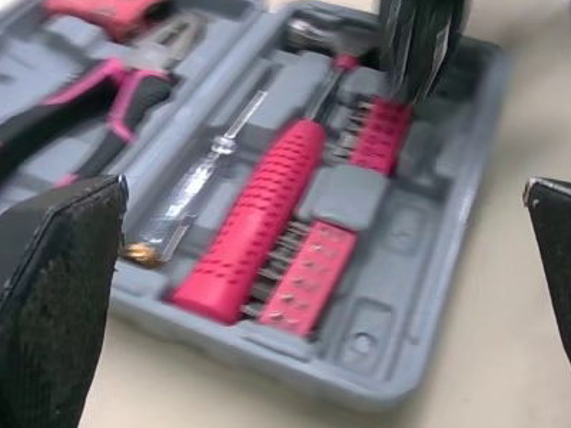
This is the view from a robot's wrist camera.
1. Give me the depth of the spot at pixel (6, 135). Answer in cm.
22.3 cm
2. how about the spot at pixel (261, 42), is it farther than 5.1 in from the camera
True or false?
true
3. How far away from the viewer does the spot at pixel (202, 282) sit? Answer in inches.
7.1 in
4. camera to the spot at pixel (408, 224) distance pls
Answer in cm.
21.7 cm
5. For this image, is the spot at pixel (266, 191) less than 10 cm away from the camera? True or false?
false
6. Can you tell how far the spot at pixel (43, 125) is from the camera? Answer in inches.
9.2 in
